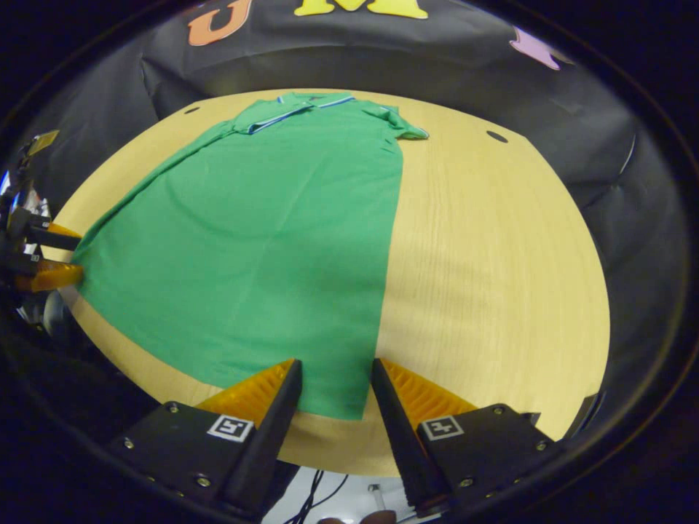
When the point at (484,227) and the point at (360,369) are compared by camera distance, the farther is the point at (484,227).
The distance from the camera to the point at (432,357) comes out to 5.6 in.
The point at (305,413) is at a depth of 4.6 in.
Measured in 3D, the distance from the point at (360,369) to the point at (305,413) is 2.0 in.
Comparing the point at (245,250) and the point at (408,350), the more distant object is the point at (245,250).
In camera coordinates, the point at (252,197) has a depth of 8.4 in.
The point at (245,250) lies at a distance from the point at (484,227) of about 9.1 in.
